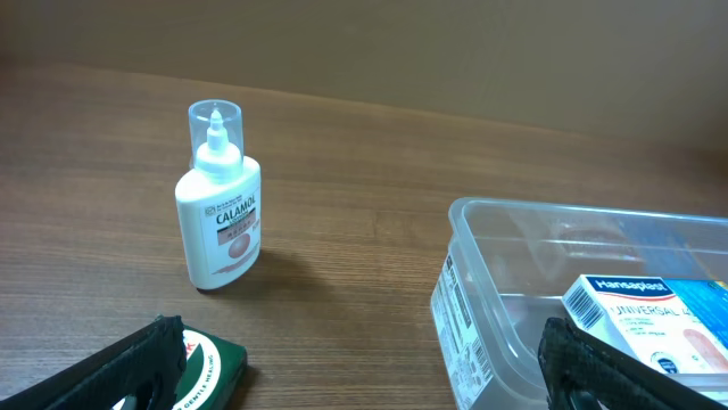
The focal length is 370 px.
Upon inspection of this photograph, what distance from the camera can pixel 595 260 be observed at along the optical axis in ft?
1.01

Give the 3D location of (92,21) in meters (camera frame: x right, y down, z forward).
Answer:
(-0.376, -0.255, 0.505)

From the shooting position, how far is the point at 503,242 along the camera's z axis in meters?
0.28

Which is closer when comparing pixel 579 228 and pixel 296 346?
pixel 296 346

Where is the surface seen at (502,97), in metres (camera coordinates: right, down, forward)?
(0.224, -0.176, 0.600)

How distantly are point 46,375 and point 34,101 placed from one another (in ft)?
1.27

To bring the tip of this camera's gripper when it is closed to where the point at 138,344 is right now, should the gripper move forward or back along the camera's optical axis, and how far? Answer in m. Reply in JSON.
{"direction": "back", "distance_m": 0.019}

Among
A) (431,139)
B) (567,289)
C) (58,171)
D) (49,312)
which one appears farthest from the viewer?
(431,139)

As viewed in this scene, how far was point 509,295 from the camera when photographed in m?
0.33

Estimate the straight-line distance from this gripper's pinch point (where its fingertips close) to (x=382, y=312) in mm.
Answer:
202

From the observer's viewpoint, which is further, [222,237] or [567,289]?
[567,289]

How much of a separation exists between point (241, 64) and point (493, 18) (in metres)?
0.37

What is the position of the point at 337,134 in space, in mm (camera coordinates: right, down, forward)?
(-37, -96, 500)

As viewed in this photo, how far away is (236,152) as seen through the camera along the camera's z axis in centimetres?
23.2

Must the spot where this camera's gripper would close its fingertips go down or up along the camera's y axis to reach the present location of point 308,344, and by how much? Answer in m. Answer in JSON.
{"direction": "down", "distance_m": 0.064}

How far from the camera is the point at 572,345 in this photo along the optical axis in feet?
0.26

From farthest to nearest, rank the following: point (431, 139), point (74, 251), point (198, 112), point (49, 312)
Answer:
point (431, 139) → point (74, 251) → point (49, 312) → point (198, 112)

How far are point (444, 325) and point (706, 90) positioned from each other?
2.215 ft

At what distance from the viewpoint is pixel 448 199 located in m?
0.42

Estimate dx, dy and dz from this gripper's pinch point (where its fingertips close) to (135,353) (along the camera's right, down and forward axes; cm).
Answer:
(-4.6, -0.3, -2.0)

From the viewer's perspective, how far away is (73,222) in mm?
311

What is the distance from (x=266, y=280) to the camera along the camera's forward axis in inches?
11.66

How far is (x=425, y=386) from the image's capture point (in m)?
0.25

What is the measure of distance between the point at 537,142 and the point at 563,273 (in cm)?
32.8

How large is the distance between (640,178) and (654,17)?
0.766ft

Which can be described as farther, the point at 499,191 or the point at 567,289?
the point at 499,191

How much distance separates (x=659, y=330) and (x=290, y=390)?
0.861 feet
